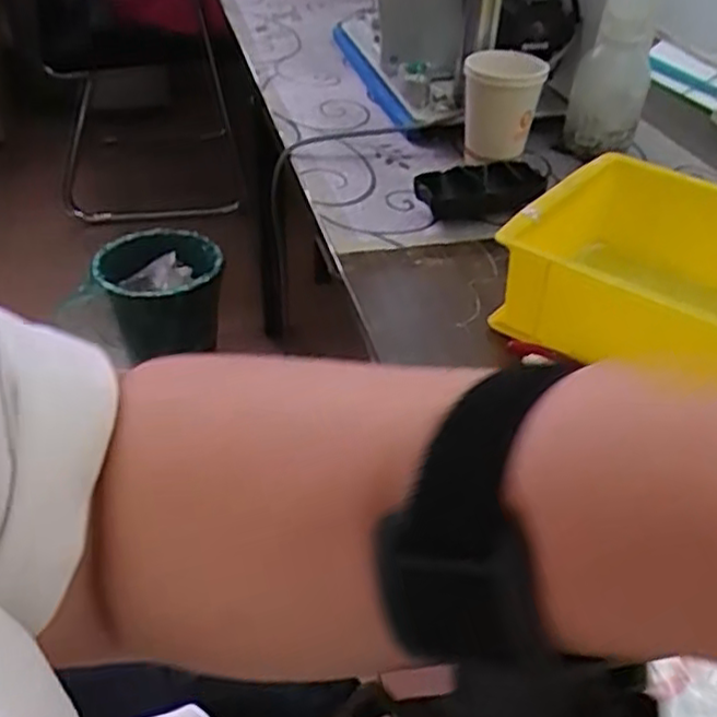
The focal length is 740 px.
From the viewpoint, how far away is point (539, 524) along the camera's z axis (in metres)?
0.133

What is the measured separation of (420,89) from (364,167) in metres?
0.119

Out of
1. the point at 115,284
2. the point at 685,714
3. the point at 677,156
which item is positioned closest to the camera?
the point at 685,714

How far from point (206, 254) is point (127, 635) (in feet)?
3.912

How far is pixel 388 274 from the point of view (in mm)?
590

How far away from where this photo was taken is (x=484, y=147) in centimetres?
67.8

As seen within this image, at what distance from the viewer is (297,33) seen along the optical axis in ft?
3.311

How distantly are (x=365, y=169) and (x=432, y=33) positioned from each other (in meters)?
0.243

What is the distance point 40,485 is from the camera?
7.72 inches

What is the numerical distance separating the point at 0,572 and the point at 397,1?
0.755 meters

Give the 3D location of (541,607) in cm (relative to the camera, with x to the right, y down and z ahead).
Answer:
(3.4, 4.6, 13.6)

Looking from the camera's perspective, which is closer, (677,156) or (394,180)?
(394,180)

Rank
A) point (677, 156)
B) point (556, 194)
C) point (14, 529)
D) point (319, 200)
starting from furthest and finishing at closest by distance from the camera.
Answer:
point (677, 156) → point (319, 200) → point (556, 194) → point (14, 529)

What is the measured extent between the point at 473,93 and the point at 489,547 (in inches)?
23.81

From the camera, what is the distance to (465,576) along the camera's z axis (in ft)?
0.461

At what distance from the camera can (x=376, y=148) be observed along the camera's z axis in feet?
2.415

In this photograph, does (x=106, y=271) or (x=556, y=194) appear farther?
(x=106, y=271)

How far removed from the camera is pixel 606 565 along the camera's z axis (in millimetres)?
127

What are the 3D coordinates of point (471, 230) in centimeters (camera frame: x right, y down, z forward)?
(9.3, -10.5, 60.7)

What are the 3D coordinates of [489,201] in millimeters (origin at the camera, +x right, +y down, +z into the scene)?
(106, -127, 603)

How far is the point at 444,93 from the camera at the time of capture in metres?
0.769

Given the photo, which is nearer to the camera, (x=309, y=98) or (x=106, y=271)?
(x=309, y=98)

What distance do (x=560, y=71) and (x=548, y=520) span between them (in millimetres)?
750
